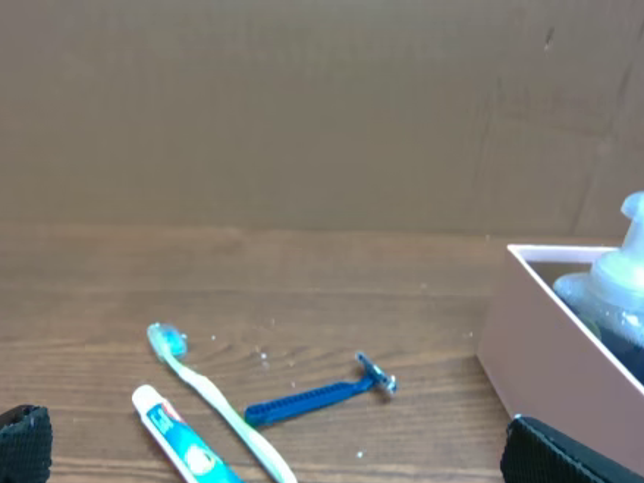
1. Give the along-axis distance from the fingertip plane to the blue razor.
6.7 in ahead.
2. In the approach direction, what's the distance between the fingertips and the bottle?
6.2 in ahead.
3. To get my fingers lined up with the blue razor, which way and how far do I move sideways?
Roughly 0.3 in to the left for the blue razor.
4. How long is a straight line from the fingertips to the toothbrush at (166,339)?
I'd put it at 11.9 in.
